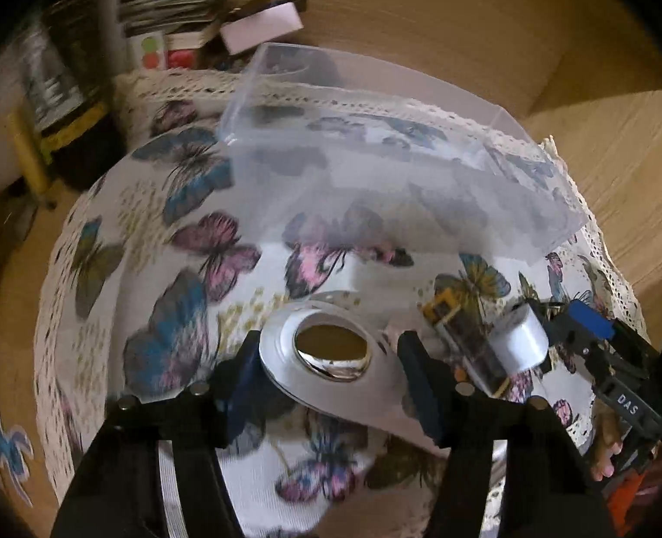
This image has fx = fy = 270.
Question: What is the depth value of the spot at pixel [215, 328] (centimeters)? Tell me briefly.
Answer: About 11.9 cm.

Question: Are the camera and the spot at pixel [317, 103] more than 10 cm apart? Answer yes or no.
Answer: yes

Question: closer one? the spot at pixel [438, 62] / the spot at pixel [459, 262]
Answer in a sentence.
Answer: The nearer one is the spot at pixel [459, 262].

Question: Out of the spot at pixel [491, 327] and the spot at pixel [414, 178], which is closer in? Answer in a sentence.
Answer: The spot at pixel [414, 178] is nearer the lens.

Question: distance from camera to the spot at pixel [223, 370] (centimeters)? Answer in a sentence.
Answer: It's 8.3 cm away.

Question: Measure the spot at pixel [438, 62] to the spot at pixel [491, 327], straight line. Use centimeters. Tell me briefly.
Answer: About 35.5 cm apart.

